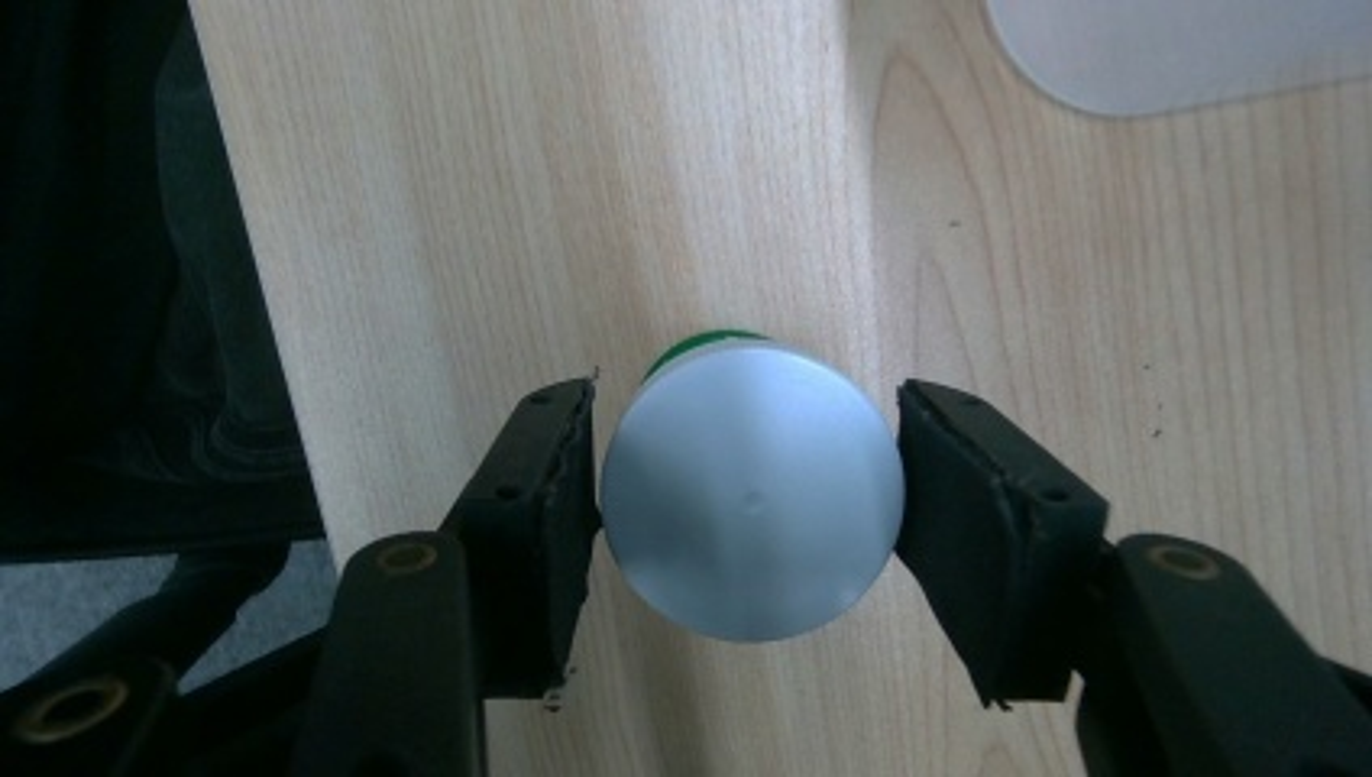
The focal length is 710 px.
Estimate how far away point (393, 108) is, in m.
0.14
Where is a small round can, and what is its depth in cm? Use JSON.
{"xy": [752, 506], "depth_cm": 8.4}
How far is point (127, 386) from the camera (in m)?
0.24
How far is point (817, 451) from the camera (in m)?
0.08
